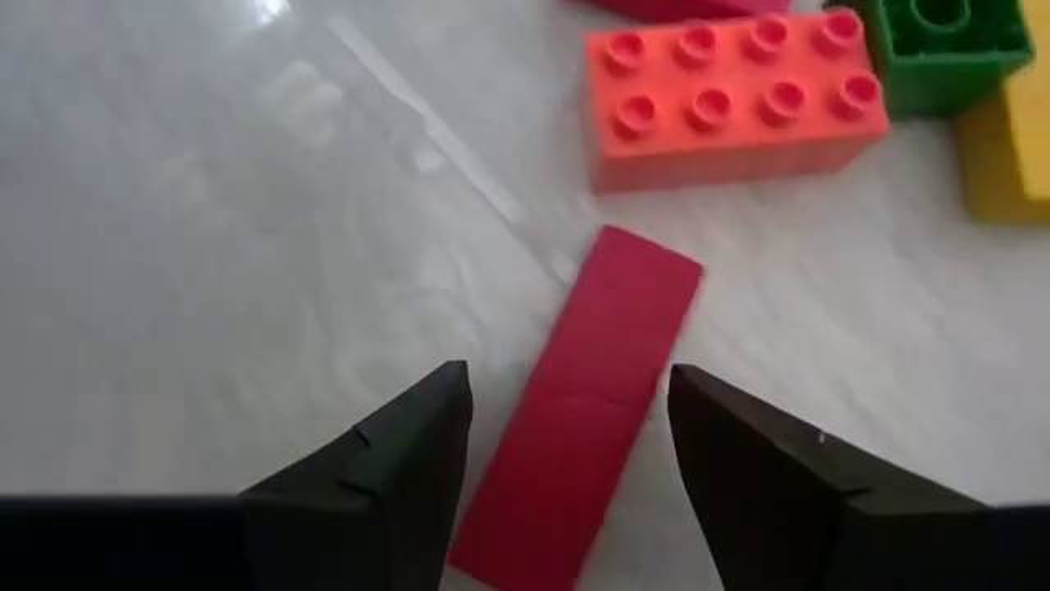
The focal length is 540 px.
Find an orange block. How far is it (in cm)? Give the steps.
Position in the image: (737, 107)
Endpoints: (586, 113), (878, 86)
Size in pixels = √((878 - 586)² + (113 - 86)²) = 293 px
Actual size ≈ 6.4 cm
Distance = focal length × actual size / size in pixels = 540 × 6.4 / 293 = 11.8 cm
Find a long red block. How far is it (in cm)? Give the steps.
Position in the image: (578, 407)
Endpoints: (522, 393), (633, 441)
Size in pixels = √((633 - 522)² + (441 - 393)²) = 121 px
Actual size ≈ 2.5 cm
Distance = focal length × actual size / size in pixels = 540 × 2.5 / 121 = 11.2 cm
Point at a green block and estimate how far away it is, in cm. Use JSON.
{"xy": [942, 46], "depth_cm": 12.2}
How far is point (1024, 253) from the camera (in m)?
0.130
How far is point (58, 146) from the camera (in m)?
0.142
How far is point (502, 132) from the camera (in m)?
0.141
